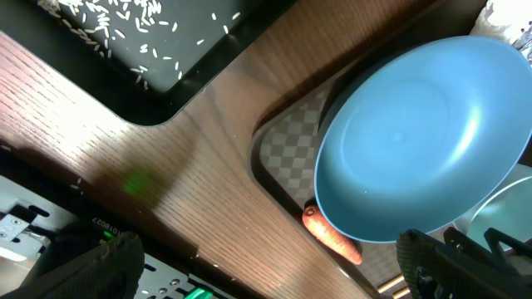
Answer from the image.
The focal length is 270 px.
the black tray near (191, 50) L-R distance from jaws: 2.2 in left
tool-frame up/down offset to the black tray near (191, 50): 2.0 in up
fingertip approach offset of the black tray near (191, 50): 5.4 in
